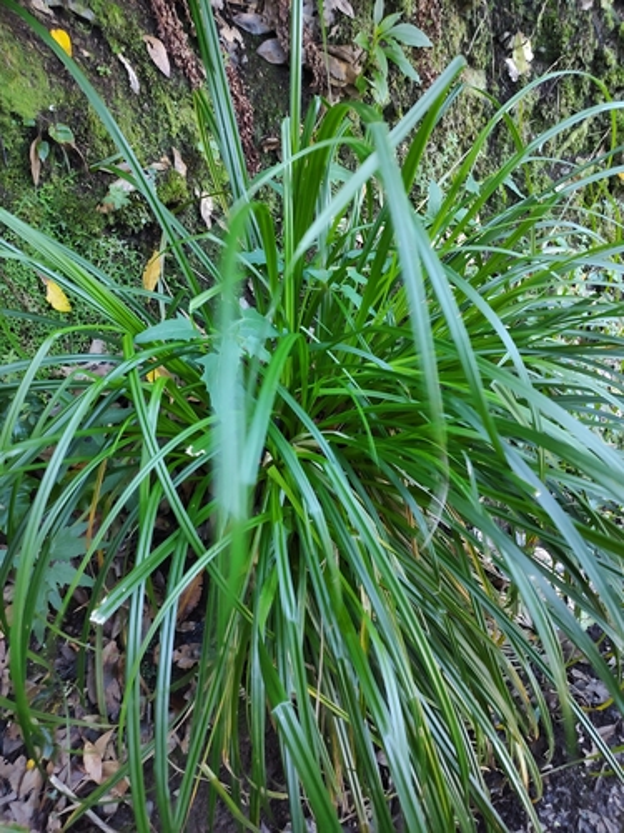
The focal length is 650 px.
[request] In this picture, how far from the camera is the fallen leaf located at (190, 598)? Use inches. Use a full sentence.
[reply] The fallen leaf located at (190, 598) is at a depth of 24 in.
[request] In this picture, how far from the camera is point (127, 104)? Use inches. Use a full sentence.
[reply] Point (127, 104) is at a depth of 27 in.
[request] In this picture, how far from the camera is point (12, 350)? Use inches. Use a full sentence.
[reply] Point (12, 350) is at a depth of 24 in.
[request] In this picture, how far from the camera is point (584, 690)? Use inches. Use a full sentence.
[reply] Point (584, 690) is at a depth of 27 in.
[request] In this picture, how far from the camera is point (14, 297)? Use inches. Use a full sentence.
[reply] Point (14, 297) is at a depth of 25 in.
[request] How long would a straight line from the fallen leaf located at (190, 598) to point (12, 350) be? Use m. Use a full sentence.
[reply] Taking depth into account, the fallen leaf located at (190, 598) and point (12, 350) are 0.29 m apart.
